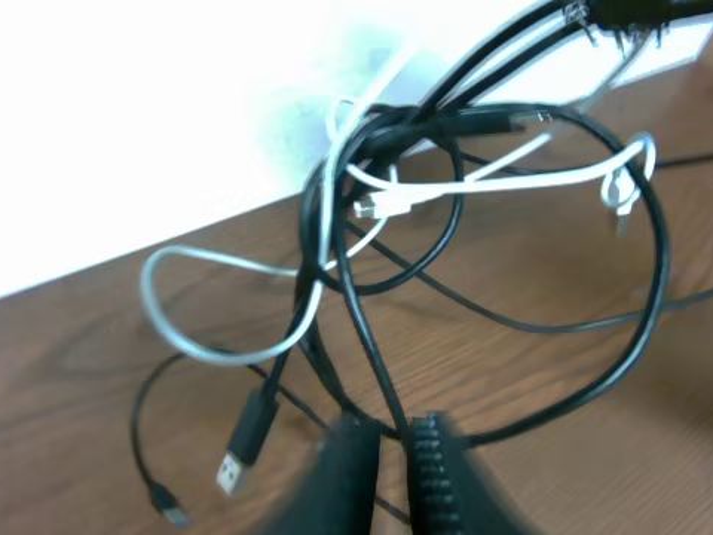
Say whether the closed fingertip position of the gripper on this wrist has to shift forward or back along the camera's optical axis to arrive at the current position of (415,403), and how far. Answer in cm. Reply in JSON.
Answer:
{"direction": "forward", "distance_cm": 33.7}

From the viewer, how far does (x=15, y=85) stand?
36.6 cm

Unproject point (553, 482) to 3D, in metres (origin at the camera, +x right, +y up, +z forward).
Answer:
(0.166, -0.181, 0.393)

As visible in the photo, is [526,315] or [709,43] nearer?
[526,315]

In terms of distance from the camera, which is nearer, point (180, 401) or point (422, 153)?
point (180, 401)

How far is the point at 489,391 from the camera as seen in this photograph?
17.35 inches

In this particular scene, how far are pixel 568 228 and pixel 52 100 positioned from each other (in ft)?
1.745

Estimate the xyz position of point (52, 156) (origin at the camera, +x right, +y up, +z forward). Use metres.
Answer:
(-0.250, 0.092, 0.416)

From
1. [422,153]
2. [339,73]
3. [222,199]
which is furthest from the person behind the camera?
[422,153]

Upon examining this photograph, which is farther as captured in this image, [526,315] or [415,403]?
[526,315]

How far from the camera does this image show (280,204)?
579 mm

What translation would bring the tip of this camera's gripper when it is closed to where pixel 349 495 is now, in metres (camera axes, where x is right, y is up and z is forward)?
(-0.007, 0.001, -0.026)

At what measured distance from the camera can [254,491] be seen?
385 mm

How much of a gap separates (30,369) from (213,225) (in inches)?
8.55

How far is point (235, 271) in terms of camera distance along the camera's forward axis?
517mm

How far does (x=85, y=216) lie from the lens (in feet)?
1.543

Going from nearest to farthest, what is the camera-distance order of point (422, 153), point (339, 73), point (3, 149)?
point (3, 149), point (339, 73), point (422, 153)

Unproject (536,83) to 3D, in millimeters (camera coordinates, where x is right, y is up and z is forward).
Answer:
(256, 260, 663)

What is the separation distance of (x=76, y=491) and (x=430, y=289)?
35.2cm

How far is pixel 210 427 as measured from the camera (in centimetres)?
41.6

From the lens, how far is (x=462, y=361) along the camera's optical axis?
1.504 ft

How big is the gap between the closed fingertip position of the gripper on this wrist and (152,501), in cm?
35.8

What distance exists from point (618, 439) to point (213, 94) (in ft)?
1.576

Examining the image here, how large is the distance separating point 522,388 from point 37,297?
474 millimetres

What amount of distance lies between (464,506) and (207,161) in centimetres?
48.1

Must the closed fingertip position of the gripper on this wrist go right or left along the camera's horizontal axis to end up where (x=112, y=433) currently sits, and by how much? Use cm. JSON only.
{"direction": "left", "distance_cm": 20.7}

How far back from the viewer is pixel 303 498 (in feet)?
0.205
